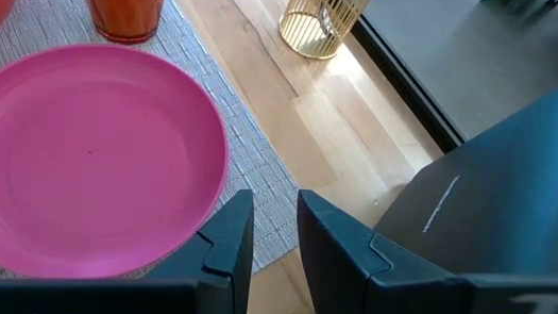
sideways move to the grey placemat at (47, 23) (cm; use signs: + is right) ... -20.5
the plate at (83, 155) left-right relation to gripper ... left
the grey placemat vertical alignment error from the gripper's centerline, hand camera (cm; count down as positive) ... -5.5
gripper advance to level with the grey placemat (cm) ... 25.2
